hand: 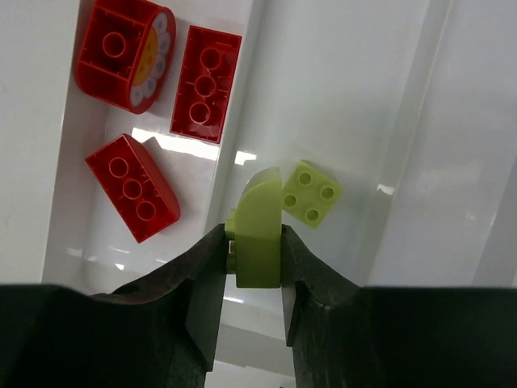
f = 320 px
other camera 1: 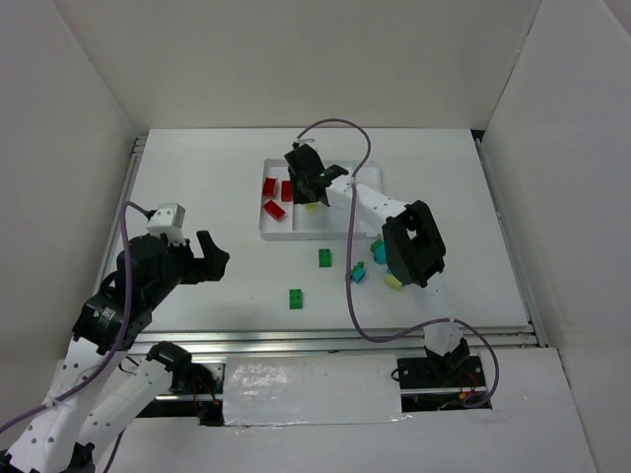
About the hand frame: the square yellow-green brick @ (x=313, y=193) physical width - 31 mm.
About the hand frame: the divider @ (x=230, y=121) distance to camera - 184 mm.
